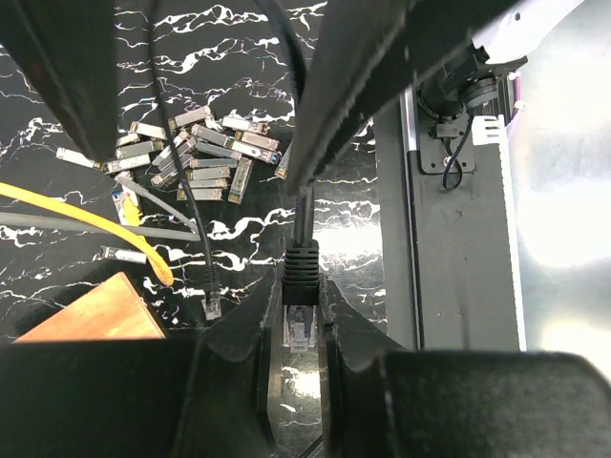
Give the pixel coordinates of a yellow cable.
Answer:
[79, 213]

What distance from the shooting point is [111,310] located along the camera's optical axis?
1.417ft

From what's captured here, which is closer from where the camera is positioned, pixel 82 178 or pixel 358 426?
pixel 358 426

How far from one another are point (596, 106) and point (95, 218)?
598 mm

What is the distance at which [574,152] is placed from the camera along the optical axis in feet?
1.58

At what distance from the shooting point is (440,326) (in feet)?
1.50

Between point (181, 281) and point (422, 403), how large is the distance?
44.6cm

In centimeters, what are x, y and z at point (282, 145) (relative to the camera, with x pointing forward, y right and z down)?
(46.9, -3.1, -10.9)

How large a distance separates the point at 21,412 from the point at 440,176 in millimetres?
490

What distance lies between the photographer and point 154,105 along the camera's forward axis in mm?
467

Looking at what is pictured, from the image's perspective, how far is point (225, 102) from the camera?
470mm

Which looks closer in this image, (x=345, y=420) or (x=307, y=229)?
(x=345, y=420)

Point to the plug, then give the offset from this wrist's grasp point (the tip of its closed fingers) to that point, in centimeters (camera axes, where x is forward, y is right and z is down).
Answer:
(300,322), offset (-1.3, -0.1, 1.4)

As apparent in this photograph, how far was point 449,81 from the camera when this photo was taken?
0.37 meters

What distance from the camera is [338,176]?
469mm

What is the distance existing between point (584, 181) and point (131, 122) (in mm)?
587

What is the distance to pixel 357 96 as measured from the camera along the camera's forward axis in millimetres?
70

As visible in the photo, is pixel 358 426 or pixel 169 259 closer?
pixel 358 426

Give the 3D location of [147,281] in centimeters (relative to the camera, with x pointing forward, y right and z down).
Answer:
(44.9, -19.3, 5.9)
